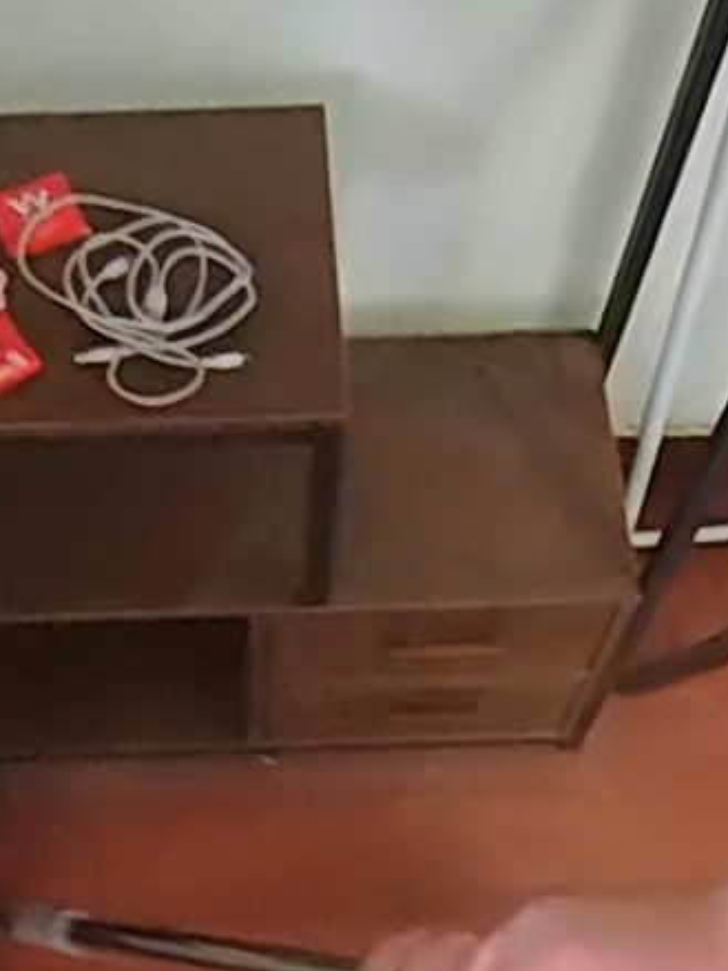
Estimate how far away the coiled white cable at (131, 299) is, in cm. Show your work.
Edge pixels: (18, 274), (255, 274)
True size ≈ 17.1 cm
Apparent size = 255 - 18 = 237 px
Focal length ≈ 1390 px
Depth = focal length · true size / apparent size = 1390 · 17.1 / 237 = 100.3 cm
